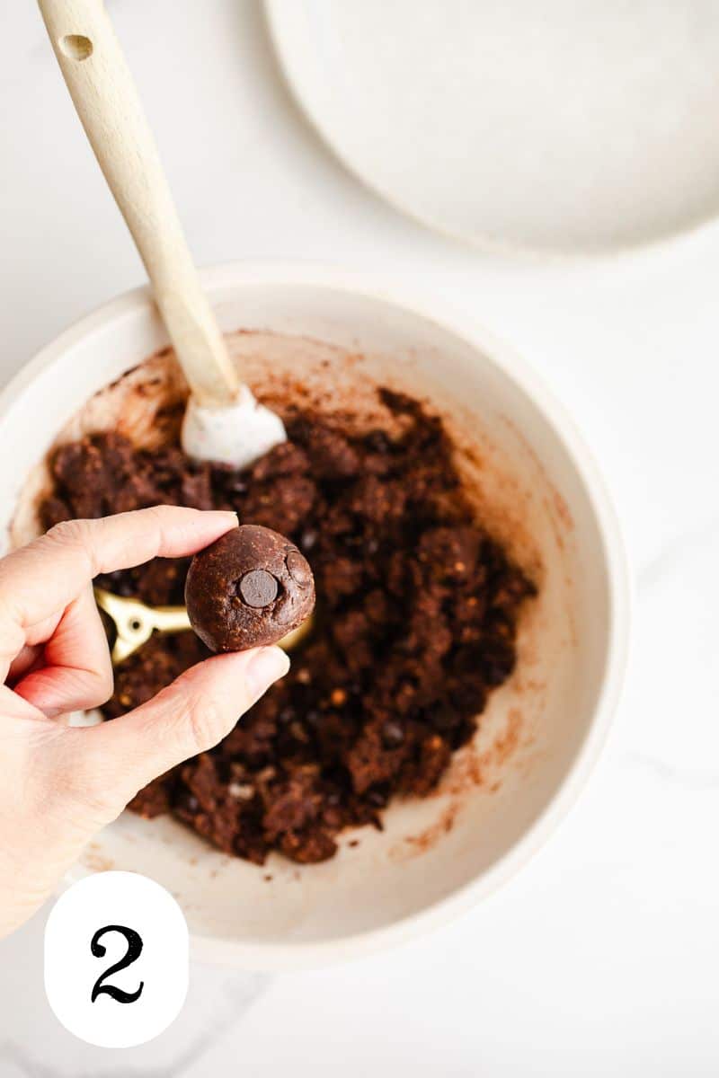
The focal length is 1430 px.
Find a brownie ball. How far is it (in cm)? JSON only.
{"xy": [248, 589], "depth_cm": 34.7}
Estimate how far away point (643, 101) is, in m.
0.457
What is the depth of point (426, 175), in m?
0.456
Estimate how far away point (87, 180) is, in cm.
46.2
